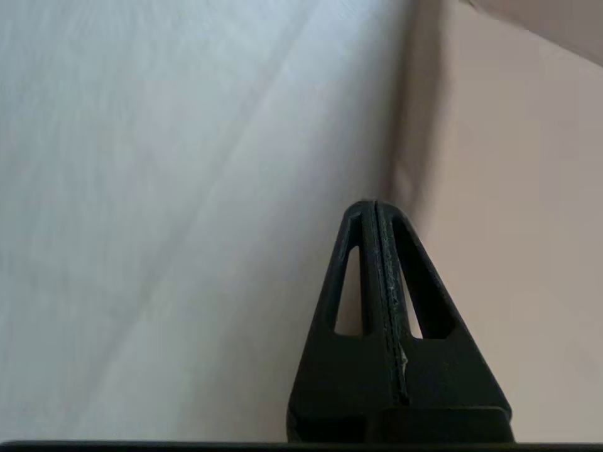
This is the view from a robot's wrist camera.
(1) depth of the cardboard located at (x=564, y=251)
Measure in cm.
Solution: 25.0 centimeters.
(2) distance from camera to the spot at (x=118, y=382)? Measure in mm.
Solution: 292 millimeters.
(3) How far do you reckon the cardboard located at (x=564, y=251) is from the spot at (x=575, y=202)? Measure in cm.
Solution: 3.6 centimeters.
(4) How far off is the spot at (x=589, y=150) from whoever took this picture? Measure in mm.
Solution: 264 millimeters.
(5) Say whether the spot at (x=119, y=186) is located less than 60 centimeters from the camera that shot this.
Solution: Yes.
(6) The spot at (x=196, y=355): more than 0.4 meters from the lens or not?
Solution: No.
